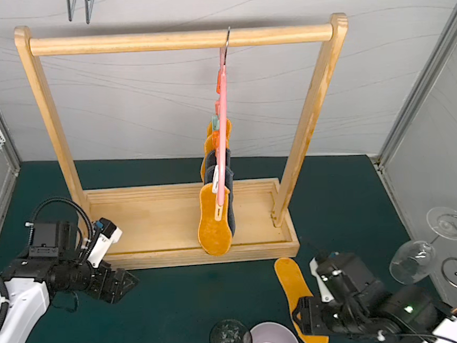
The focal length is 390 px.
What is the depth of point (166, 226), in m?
1.097
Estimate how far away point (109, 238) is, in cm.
76.1
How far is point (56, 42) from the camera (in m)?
0.626
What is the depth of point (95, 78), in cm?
106.2
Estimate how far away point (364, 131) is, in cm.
120.6
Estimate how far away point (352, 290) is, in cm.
57.4
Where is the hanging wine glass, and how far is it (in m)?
(447, 223), 0.680 m
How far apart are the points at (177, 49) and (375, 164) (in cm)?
89.8
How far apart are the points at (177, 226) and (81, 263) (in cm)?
42.4
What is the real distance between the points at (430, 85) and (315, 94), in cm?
52.3
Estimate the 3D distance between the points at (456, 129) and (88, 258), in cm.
91.8
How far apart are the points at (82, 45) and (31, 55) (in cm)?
8.5
